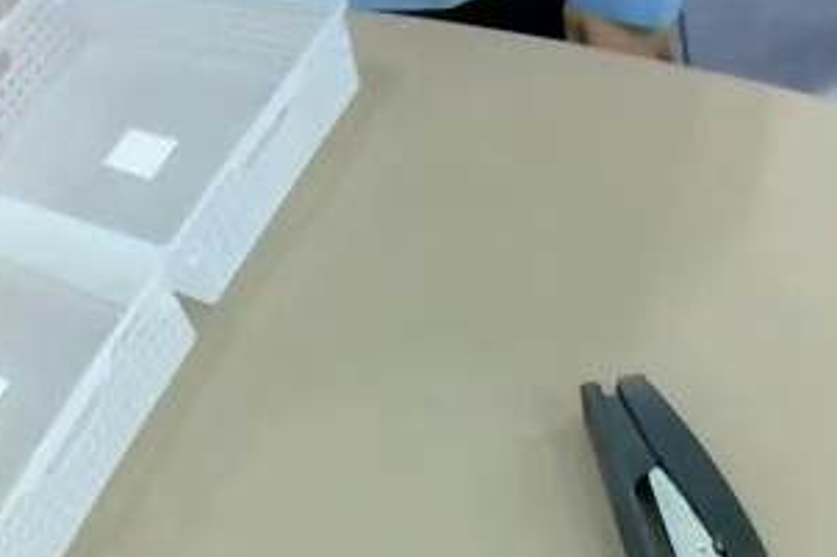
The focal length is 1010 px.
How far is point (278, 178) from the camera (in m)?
0.617
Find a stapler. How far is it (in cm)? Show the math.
Location: (672, 497)
Endpoints: (614, 506), (719, 471)
Size in pixels = √((719 - 614)² + (506 - 471)²) = 111 px
True size ≈ 5.3 cm
Distance from the camera = focal length · true size / size in pixels = 1010 · 5.3 / 111 = 48.2 cm
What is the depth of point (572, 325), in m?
0.540
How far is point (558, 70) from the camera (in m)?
0.627
